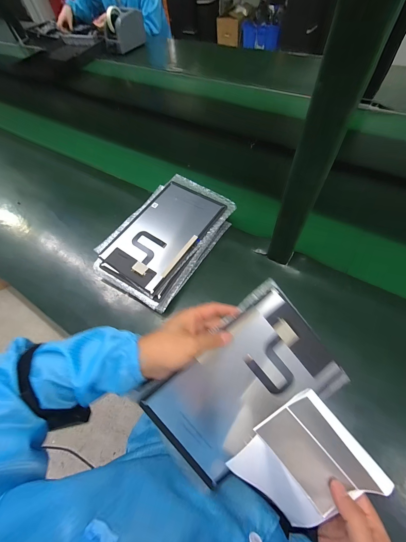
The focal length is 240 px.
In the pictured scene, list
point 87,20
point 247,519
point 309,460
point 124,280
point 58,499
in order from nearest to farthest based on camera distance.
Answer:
1. point 58,499
2. point 309,460
3. point 247,519
4. point 124,280
5. point 87,20

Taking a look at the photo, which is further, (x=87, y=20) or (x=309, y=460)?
(x=87, y=20)

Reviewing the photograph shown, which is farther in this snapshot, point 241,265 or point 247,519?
point 241,265

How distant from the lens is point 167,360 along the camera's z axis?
0.955 ft

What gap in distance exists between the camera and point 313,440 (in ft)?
0.893

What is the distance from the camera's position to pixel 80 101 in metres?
1.271

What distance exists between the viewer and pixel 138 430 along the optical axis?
0.530m

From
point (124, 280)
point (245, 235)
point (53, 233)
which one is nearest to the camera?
point (124, 280)

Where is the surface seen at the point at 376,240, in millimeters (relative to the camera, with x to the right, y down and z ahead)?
(383, -68, 520)

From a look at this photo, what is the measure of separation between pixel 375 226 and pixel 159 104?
154.0 cm

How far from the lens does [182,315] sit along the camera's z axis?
0.318 meters

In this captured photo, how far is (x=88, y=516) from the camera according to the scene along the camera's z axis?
0.709ft

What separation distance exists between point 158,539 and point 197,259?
1.358 feet

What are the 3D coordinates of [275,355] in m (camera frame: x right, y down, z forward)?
(0.104, 0.122, 0.341)

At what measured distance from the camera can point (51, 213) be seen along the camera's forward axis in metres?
0.662

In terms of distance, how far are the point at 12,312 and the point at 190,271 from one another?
1.411 metres

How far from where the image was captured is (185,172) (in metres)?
1.607

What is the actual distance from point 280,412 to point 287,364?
70 millimetres

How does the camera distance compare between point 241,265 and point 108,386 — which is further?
point 241,265

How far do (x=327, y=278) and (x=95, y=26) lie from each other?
5.738 ft

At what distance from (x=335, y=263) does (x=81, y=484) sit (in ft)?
2.032

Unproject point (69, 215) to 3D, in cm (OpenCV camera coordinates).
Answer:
(-37.5, -15.6, 66.3)

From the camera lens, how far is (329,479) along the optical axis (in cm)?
27.3
